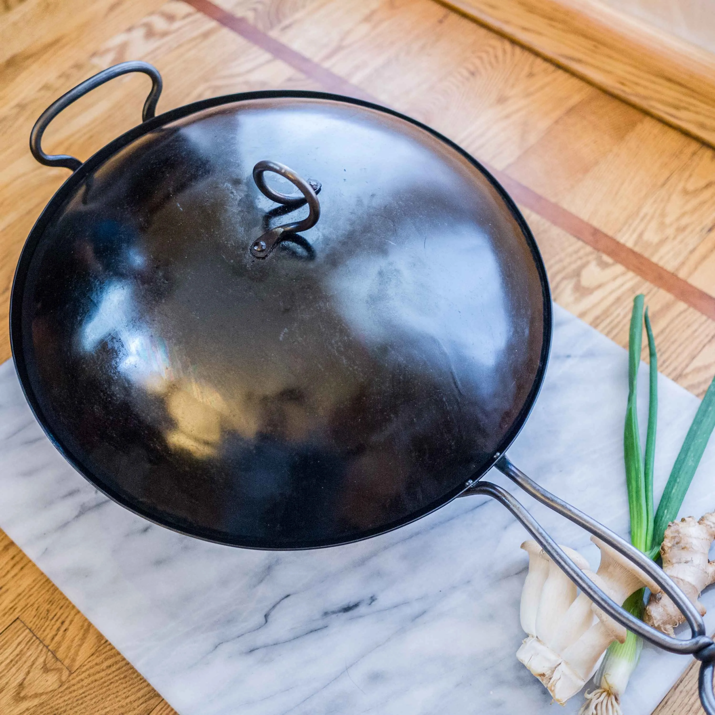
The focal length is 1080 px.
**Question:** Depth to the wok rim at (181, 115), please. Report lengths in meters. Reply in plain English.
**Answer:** In this image, the depth of the wok rim at (181, 115) is roughly 0.751 m.

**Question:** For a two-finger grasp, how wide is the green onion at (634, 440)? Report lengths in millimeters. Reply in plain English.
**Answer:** In reality, the green onion at (634, 440) is 22 mm wide.

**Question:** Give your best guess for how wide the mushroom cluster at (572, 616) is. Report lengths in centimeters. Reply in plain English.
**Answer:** Width-wise, the mushroom cluster at (572, 616) comes in at 7.5 cm.

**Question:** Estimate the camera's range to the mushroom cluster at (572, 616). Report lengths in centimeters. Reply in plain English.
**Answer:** From the lens, the mushroom cluster at (572, 616) is about 72.6 cm away.

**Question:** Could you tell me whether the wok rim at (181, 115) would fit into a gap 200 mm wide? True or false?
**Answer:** False.

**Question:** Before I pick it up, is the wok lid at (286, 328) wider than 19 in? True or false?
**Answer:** False.

